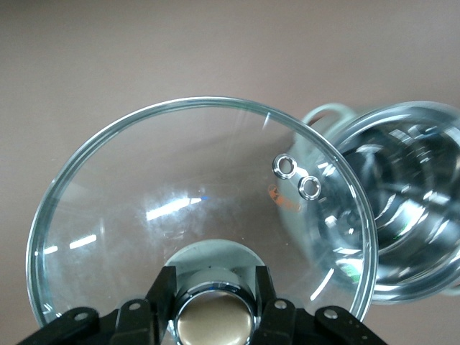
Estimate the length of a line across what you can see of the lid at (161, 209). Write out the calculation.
Physical span ≈ 22.3 cm
Opposite edges: (36, 212), (369, 206)
Span in the image = √((369 - 36)² + (212 - 206)²) = 333 px
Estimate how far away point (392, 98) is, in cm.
42.7
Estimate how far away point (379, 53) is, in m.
0.415
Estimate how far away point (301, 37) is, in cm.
40.7
